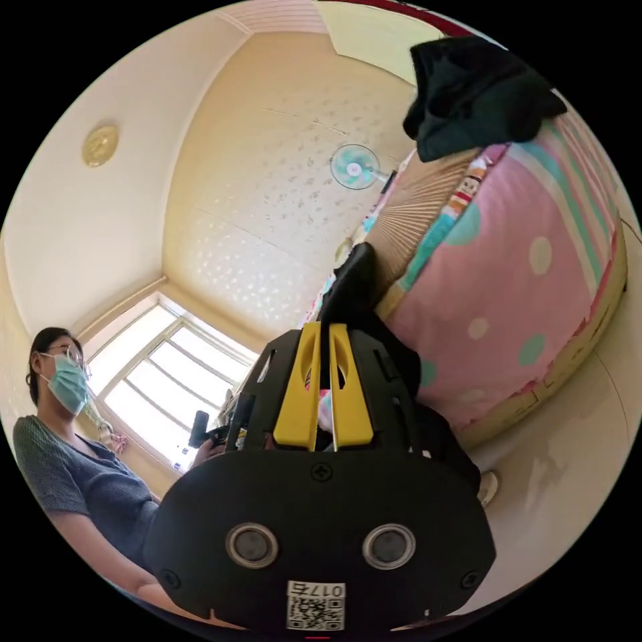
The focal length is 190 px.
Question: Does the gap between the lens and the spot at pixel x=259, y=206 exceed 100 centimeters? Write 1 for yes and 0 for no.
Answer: 1

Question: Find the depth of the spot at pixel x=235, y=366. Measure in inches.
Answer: around 120.9 inches

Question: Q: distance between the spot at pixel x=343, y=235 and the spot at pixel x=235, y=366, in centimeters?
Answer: around 270.5 centimeters

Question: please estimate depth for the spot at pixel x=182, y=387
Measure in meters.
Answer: around 2.331 meters

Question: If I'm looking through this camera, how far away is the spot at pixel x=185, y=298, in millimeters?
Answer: around 2985 millimeters

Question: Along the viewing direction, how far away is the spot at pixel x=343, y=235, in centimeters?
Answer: around 206.4 centimeters

